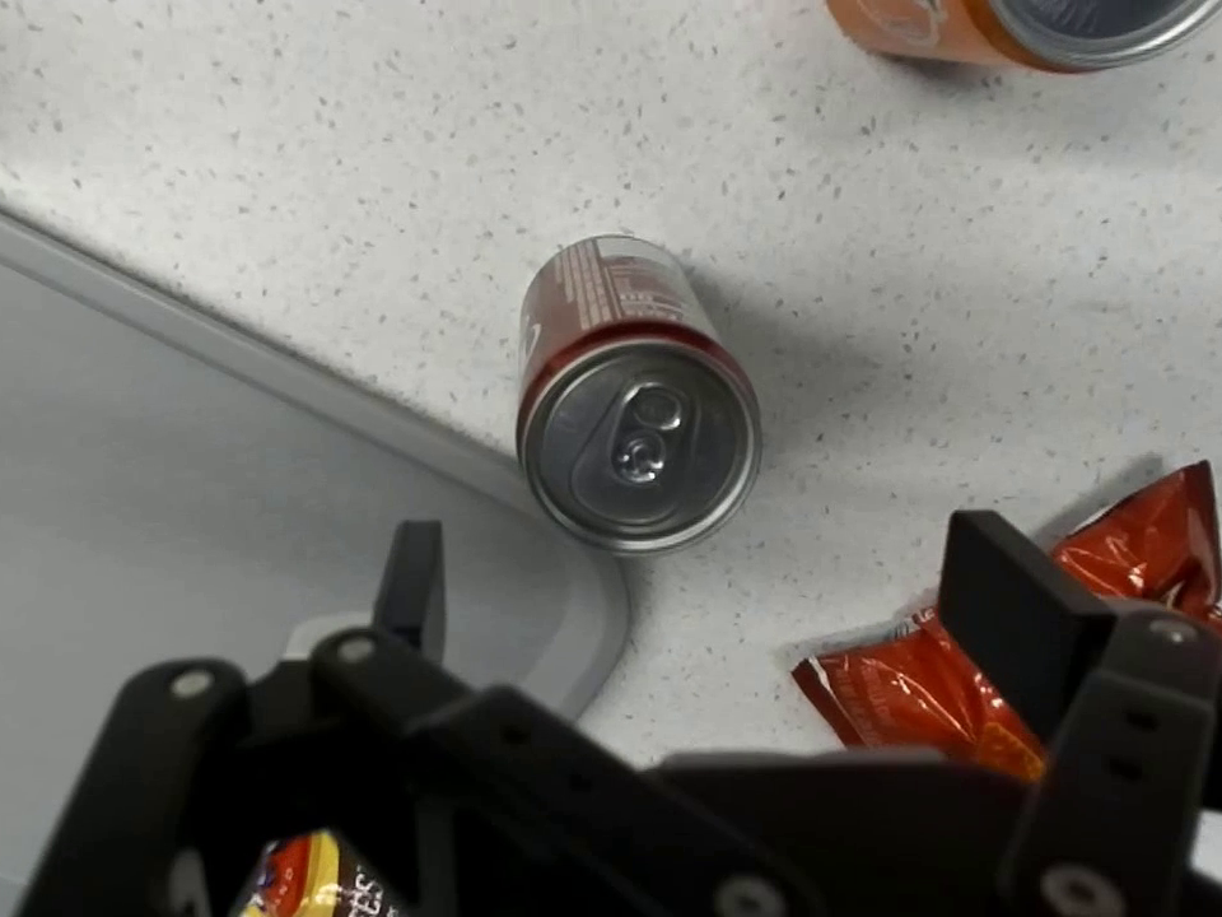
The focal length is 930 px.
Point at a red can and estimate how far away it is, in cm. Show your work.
Position in the image: (638, 415)
Edges: (519, 462), (719, 340)
Apparent size = sqrt((719 - 519)^2 + (462 - 340)^2) = 234 px
Actual size: about 5.0 cm
Depth = focal length * actual size / apparent size = 930 * 5.0 / 234 = 19.9 cm
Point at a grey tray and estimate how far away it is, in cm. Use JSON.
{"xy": [43, 492], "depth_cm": 33.2}
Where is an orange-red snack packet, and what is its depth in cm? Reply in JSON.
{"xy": [898, 689], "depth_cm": 33.2}
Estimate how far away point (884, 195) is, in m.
0.284
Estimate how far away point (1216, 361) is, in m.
0.303
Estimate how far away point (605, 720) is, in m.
0.372
